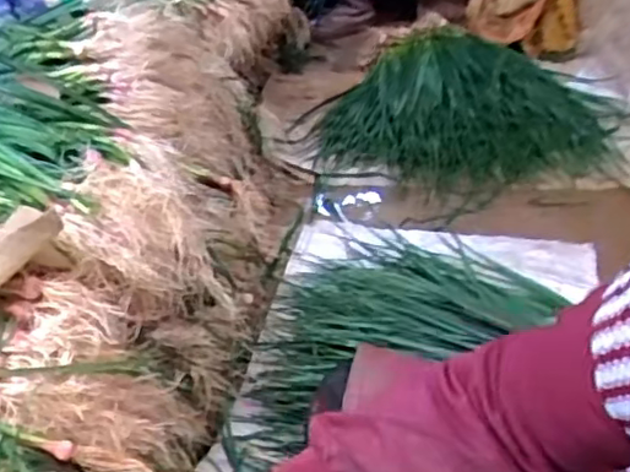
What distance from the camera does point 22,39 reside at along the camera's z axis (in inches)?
44.16

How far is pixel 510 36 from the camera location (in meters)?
2.208

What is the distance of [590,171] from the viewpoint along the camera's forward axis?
5.281ft

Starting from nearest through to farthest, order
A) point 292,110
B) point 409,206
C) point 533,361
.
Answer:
point 533,361 → point 409,206 → point 292,110

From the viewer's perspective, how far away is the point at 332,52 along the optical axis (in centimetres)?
225.3

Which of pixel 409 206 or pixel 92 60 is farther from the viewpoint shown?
pixel 409 206

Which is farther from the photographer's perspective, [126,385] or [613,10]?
[613,10]

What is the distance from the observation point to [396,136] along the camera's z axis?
1.594 metres

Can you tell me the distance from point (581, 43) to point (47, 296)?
190.9cm

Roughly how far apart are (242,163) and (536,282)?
56.3 centimetres

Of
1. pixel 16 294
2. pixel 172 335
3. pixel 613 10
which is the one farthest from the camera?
pixel 613 10

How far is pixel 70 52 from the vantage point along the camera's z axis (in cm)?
108.8

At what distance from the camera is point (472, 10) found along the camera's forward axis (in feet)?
7.389

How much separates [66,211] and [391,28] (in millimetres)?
1503

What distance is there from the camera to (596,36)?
2.101 metres

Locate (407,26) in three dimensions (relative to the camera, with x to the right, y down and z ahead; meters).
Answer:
(0.256, -0.579, 2.060)

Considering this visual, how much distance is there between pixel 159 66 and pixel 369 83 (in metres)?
0.842

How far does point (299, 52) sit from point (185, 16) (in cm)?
79.0

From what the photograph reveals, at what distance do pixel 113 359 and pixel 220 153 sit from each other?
0.603 meters

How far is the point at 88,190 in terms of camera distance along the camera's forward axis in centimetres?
76.6

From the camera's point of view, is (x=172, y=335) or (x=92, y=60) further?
(x=92, y=60)

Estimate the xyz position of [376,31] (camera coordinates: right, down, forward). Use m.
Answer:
(0.170, -0.563, 2.049)

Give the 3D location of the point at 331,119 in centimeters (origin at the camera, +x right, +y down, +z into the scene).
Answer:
(4.0, -28.0, 178.6)
